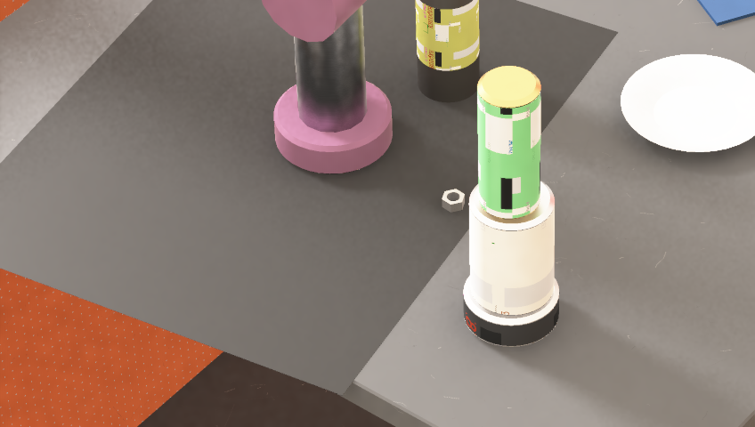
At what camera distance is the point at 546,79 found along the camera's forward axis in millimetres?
3106

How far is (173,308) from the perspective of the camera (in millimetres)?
2887

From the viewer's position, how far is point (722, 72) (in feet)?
10.126

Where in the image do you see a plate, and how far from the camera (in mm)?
(692, 102), 3068 mm

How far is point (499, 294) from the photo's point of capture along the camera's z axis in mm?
2796

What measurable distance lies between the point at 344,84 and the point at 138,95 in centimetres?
24.4

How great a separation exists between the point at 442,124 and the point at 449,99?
32 millimetres

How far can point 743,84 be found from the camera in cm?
307.3

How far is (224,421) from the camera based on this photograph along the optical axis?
4.055 metres

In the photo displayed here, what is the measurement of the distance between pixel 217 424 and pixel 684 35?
3.685 feet

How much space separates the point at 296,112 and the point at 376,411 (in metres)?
0.351

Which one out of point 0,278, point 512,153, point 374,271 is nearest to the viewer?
point 512,153

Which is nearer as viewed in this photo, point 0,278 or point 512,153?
point 512,153

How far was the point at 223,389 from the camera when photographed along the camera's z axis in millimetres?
4097

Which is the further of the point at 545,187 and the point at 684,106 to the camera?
the point at 684,106

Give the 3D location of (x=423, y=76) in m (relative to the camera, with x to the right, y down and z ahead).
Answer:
(0.044, -0.131, 3.080)

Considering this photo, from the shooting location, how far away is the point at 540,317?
282.0cm

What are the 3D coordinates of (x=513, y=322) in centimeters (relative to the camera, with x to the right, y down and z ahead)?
(11.9, 9.6, 281.4)
